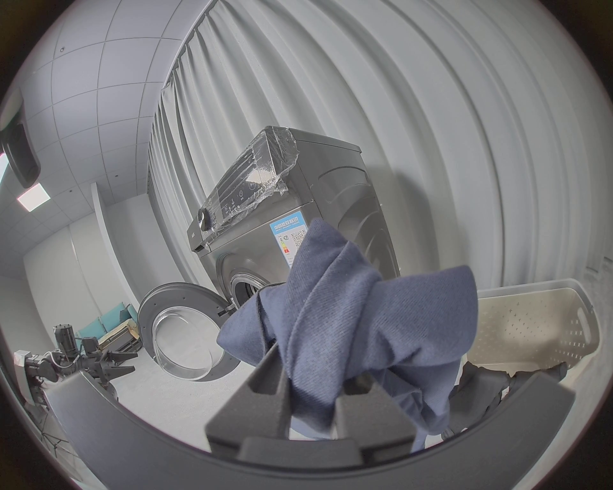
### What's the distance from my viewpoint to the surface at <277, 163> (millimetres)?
Its depth is about 197 millimetres.

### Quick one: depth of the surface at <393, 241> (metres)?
Around 0.601 metres.

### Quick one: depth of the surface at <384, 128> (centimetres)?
49.0 centimetres or so.

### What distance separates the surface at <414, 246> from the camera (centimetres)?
61.9 centimetres from the camera.

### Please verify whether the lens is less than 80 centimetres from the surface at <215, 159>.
no

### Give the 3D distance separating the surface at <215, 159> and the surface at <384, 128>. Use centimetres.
I'd say 113.6 centimetres.

